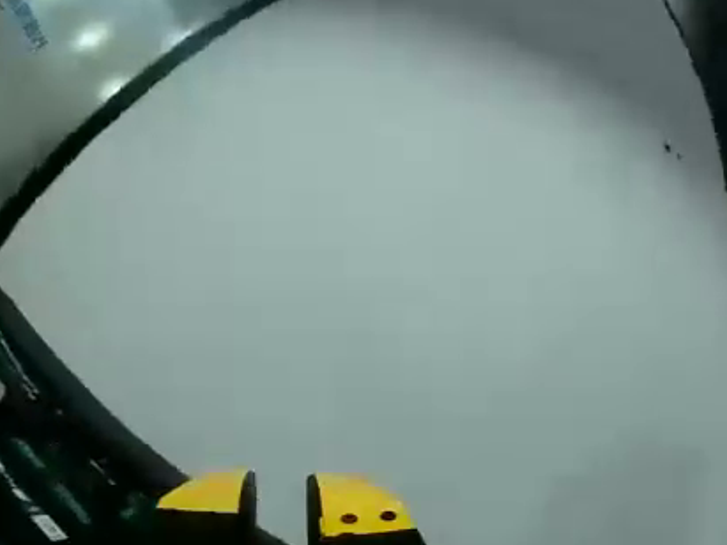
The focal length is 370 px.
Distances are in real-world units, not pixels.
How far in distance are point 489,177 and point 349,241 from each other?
0.375 m

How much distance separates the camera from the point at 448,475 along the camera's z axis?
1.771ft

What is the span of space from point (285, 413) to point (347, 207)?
0.414 m

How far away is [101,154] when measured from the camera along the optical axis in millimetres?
806

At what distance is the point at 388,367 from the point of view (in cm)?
61.3

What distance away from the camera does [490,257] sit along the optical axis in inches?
28.44

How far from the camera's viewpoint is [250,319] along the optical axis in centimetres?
63.2

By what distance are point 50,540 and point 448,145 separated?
37.24 inches

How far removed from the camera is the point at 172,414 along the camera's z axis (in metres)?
0.543

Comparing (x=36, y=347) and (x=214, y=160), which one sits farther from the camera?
(x=214, y=160)

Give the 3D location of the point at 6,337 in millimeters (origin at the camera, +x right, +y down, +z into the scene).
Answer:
(-456, 77, 313)

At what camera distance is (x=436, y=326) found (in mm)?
652

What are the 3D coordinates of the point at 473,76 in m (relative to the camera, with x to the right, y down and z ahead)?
(0.363, -0.597, 1.011)

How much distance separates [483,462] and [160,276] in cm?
69.3

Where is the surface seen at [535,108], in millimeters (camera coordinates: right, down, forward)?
(538, -490, 971)

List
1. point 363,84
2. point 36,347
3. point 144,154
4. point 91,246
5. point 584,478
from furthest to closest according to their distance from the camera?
point 363,84 → point 144,154 → point 91,246 → point 584,478 → point 36,347

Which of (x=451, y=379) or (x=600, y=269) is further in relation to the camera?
(x=600, y=269)

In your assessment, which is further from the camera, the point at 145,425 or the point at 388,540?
the point at 145,425

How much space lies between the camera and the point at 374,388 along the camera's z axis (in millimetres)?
596

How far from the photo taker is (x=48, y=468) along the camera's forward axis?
170 millimetres

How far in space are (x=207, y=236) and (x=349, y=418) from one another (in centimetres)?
44.6

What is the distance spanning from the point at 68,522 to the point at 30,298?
76.1cm

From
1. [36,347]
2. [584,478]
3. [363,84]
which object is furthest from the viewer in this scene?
[363,84]
